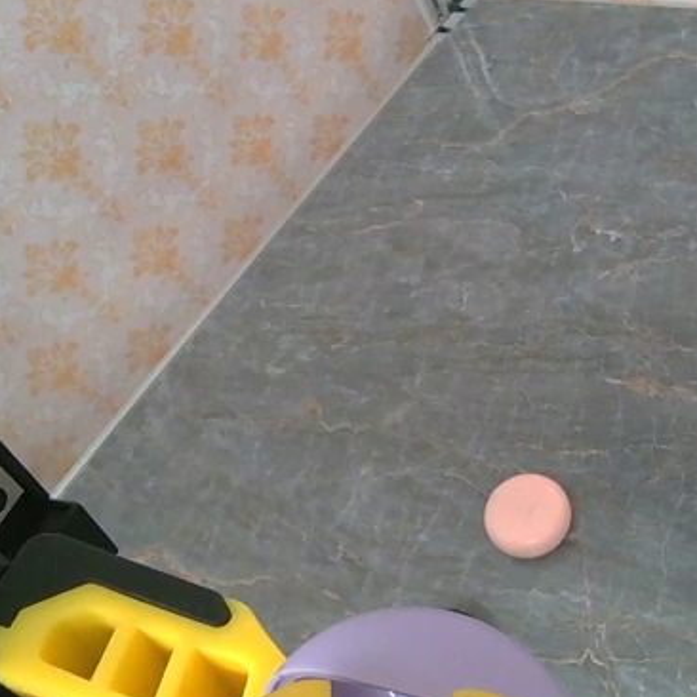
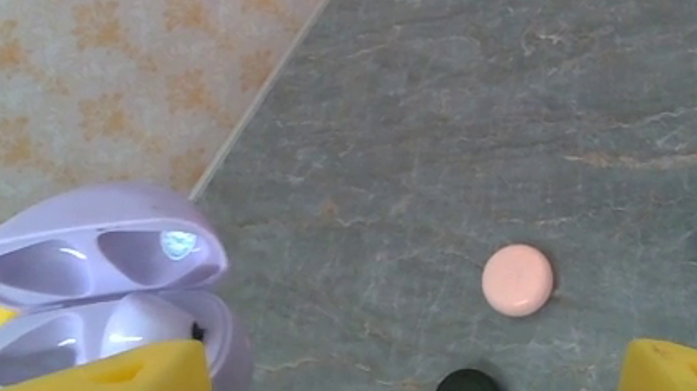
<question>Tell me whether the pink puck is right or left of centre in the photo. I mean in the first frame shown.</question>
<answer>right</answer>
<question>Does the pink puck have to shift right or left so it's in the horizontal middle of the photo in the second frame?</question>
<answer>left</answer>
